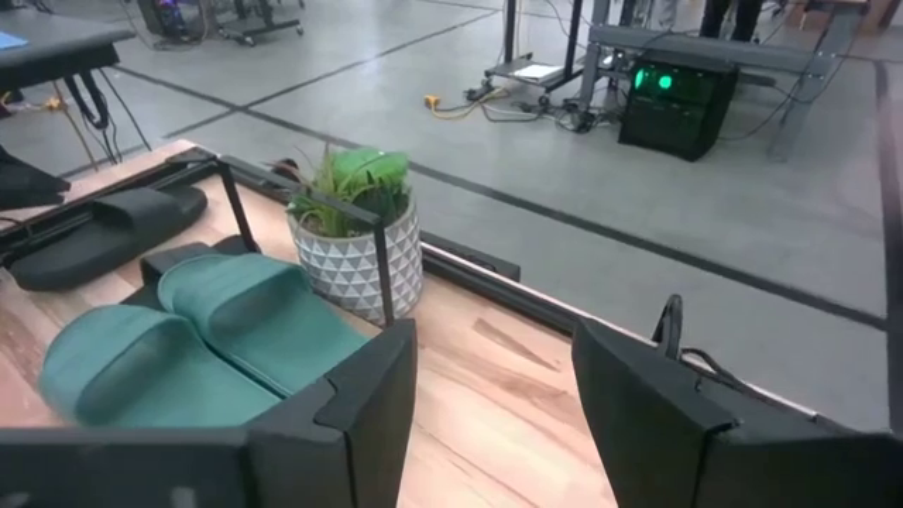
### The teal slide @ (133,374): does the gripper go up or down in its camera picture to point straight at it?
down

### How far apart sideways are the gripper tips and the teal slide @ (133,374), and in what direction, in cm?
left: 25.8

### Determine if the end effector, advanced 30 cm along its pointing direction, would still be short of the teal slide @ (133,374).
No.

